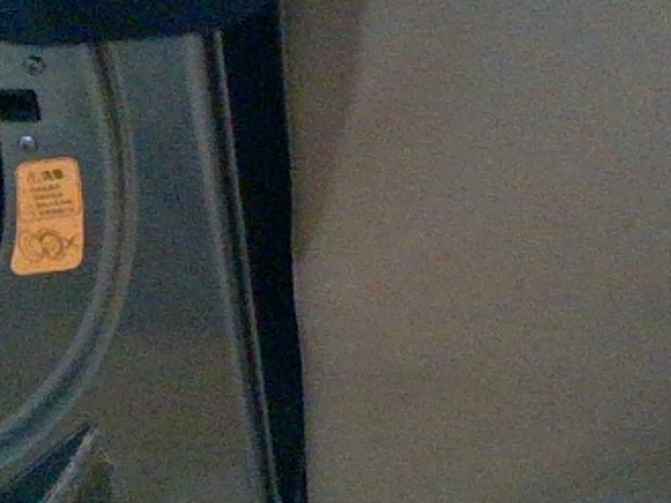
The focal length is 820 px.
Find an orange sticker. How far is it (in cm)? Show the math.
Location: (49, 192)
Opposite edges: (17, 215), (82, 215)
Size in pixels = 82 - 17 = 65 px
Real size ≈ 3.4 cm
Depth = focal length × real size / size in pixels = 820 × 3.4 / 65 = 42.9 cm
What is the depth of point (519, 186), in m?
0.40
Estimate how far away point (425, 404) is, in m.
0.48
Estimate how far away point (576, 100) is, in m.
0.37
